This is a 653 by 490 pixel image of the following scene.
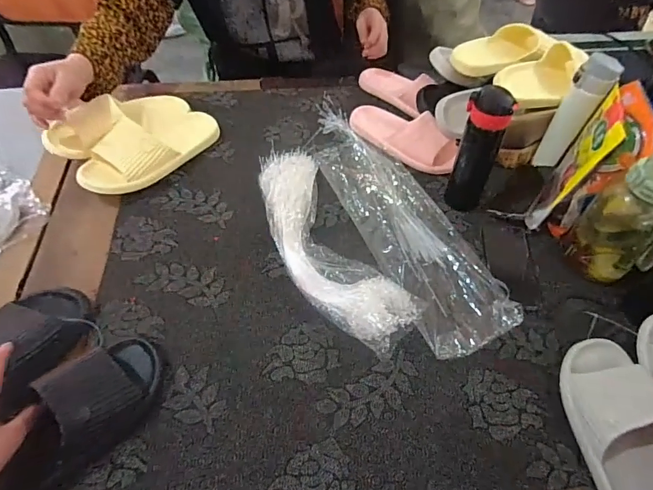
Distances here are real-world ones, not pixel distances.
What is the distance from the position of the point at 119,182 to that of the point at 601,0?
1279 mm

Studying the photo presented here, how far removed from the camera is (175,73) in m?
2.096

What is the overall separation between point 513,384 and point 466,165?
14.10 inches

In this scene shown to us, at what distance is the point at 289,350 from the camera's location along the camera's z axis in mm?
581

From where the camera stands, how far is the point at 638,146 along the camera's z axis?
0.606 meters

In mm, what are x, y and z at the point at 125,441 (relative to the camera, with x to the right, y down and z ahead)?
(-237, 235, 504)

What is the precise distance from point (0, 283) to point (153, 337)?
0.872 ft

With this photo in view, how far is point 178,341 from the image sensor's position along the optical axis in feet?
1.923

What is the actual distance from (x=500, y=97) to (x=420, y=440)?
50.2cm

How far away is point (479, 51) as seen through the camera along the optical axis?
827mm

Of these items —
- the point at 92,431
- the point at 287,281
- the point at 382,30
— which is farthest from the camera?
the point at 382,30

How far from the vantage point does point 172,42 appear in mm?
2047

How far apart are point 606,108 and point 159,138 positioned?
0.759 m

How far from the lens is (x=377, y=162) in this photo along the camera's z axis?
80.4 centimetres

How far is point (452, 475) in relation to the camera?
0.473m

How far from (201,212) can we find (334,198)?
0.767 ft

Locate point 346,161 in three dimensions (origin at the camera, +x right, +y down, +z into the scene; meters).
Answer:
(0.043, -0.162, 0.810)

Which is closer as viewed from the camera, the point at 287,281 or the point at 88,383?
the point at 88,383

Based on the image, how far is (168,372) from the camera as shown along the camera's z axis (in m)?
0.557

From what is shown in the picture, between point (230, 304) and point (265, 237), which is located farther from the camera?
point (265, 237)

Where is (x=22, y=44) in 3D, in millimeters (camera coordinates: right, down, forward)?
(-1267, -835, 1889)

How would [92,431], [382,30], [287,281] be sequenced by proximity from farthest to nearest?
1. [382,30]
2. [287,281]
3. [92,431]

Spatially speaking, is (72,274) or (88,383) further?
(72,274)
